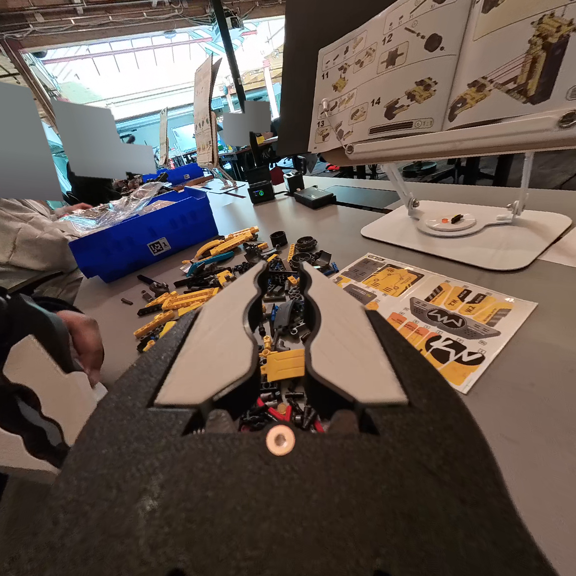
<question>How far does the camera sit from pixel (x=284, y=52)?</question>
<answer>Around 14.8 in.</answer>
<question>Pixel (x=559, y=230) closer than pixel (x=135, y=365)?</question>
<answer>No.</answer>
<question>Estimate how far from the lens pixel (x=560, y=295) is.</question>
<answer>Around 8.8 in.</answer>
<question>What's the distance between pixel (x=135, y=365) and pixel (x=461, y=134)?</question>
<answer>Around 11.9 in.</answer>
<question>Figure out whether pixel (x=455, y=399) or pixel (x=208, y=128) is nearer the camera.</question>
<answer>Pixel (x=455, y=399).</answer>
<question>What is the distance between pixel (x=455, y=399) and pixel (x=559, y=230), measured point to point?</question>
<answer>Around 14.9 in.</answer>
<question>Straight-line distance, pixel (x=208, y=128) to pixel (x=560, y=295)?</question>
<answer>Around 54.7 in.</answer>
